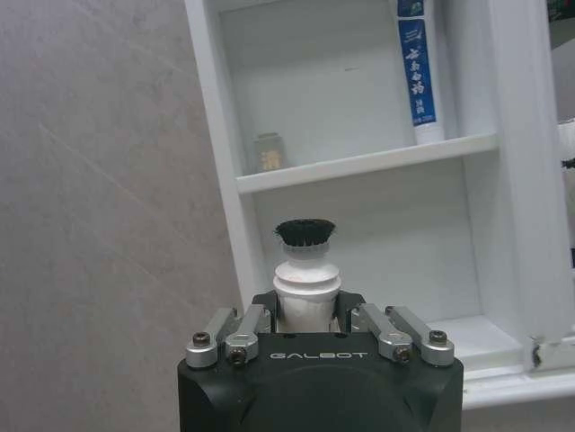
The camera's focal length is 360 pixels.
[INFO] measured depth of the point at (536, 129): 30.7 centimeters
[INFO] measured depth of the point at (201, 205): 41.8 centimeters
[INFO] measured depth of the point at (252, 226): 39.0 centimeters
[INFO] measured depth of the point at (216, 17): 39.0 centimeters
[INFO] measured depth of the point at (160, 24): 40.4 centimeters
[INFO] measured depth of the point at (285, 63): 40.8 centimeters
